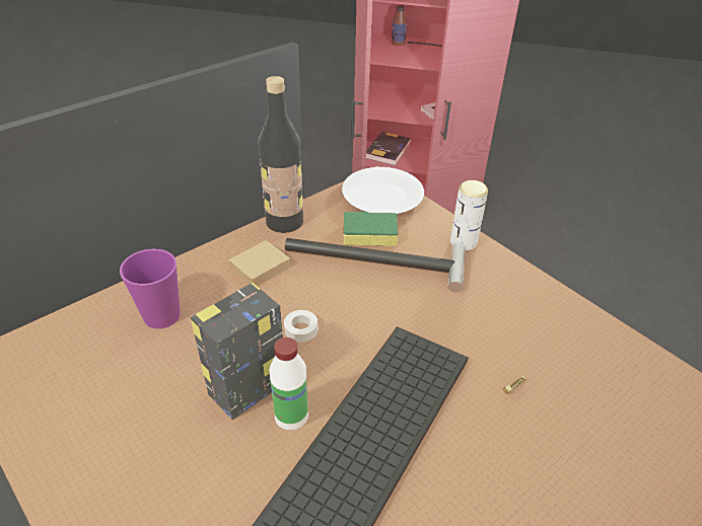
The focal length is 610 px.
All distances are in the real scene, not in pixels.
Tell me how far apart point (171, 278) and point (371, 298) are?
342mm

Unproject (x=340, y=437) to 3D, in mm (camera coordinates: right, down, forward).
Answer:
(-15, 245, 849)

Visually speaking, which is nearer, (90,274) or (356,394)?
(356,394)

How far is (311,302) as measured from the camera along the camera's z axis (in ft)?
3.52

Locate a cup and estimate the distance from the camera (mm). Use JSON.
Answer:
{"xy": [156, 295], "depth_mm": 958}

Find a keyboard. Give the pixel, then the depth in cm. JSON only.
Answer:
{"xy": [352, 464], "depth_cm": 81.7}

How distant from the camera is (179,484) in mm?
810

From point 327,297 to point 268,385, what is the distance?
228 mm

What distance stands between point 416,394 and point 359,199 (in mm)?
523

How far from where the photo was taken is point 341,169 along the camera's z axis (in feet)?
9.24

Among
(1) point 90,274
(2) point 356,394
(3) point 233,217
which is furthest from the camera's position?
(3) point 233,217

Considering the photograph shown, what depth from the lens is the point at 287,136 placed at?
1.09 m

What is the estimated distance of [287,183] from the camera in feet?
3.75

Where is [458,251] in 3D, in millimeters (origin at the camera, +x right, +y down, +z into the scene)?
(202, -21, 1143)

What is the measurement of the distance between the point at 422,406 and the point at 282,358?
0.779ft

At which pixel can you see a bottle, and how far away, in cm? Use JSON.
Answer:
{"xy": [280, 164], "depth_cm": 111.2}

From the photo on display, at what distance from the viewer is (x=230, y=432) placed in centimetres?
87.2

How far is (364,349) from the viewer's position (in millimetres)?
993

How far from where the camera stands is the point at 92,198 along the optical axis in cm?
132.9

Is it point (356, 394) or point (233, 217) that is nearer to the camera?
point (356, 394)

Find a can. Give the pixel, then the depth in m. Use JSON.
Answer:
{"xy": [469, 214], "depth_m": 1.123}
